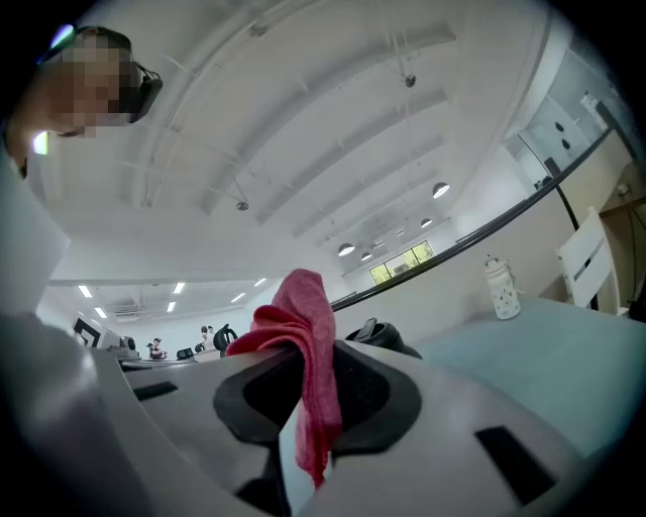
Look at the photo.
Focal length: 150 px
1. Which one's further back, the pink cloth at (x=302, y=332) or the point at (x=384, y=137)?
the point at (x=384, y=137)
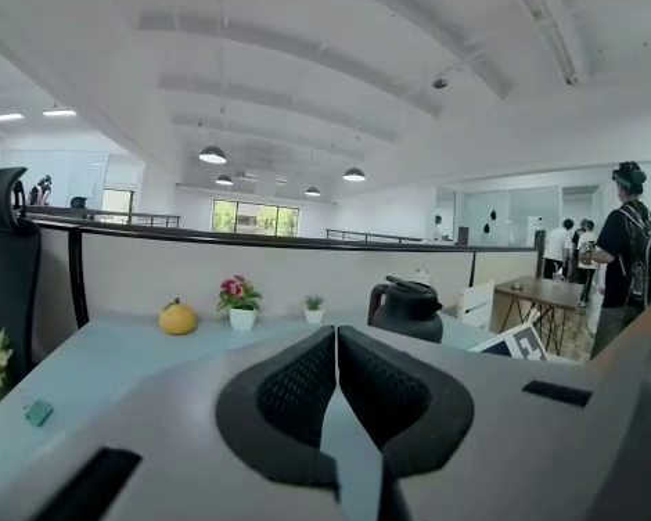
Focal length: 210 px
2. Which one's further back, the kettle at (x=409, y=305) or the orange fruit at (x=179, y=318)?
the orange fruit
